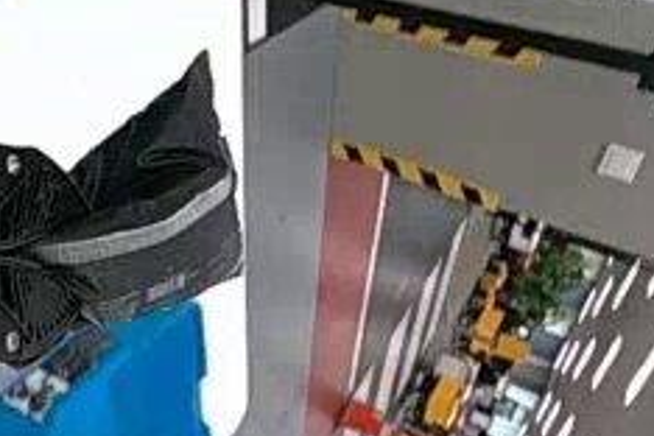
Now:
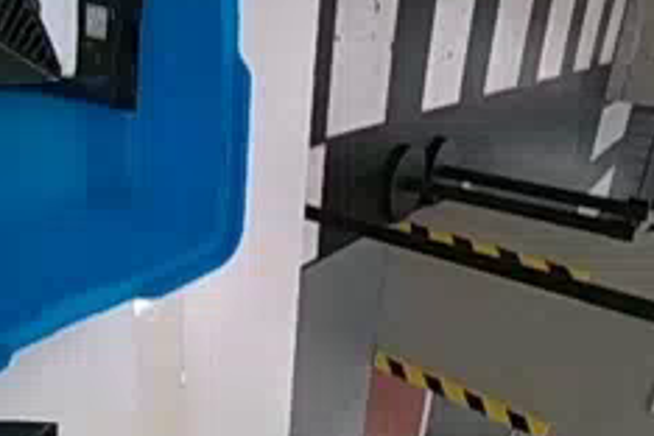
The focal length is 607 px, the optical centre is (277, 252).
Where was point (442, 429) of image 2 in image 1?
[399, 222]
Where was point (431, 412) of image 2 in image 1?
[388, 199]
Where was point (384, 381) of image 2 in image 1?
[341, 168]
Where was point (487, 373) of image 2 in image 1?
[442, 150]
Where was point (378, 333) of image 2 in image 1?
[334, 120]
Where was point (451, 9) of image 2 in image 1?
out of view
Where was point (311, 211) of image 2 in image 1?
out of view
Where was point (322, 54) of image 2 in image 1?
out of view
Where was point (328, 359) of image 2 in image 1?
[284, 146]
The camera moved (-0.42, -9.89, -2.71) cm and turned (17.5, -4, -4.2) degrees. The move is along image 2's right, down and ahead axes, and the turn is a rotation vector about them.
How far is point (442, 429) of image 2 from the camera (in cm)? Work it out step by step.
In image 1: (399, 222)
Lens distortion: small
Without the rotation = (399, 222) rotated by (-17.5, 4, 4.2) degrees = (444, 423)
Disparity in y = 423 − 429 = -6 px, too small to triangulate
Depth ≈ 407.9 cm
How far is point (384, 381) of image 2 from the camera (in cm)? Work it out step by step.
In image 1: (341, 168)
Lens distortion: small
Without the rotation = (341, 168) rotated by (-17.5, 4, 4.2) degrees = (384, 362)
Disparity in y = 362 − 381 = -19 px
Pixels from centre = 362 − 252 = 110 px
Depth = (focal length × move down − pixels from centre × move ahead) / disparity = (607 × (-9.89) − 110 × (-2.71)) / (-19) = (-6003.23 − (-298.1)) / (-19) = -5705.13 / (-19) = 300.3 cm
